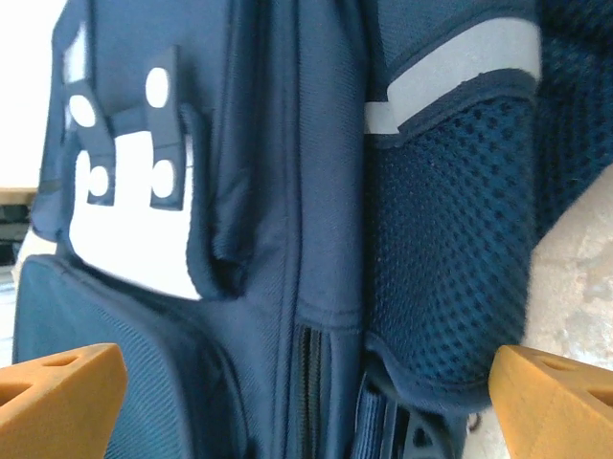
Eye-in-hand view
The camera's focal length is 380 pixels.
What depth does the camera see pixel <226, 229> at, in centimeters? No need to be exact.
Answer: Approx. 12 cm.
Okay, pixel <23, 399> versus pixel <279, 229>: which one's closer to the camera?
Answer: Pixel <23, 399>.
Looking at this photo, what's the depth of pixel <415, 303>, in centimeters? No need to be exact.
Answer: Approx. 11 cm.
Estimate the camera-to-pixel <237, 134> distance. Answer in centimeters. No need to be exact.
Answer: Approx. 12 cm.
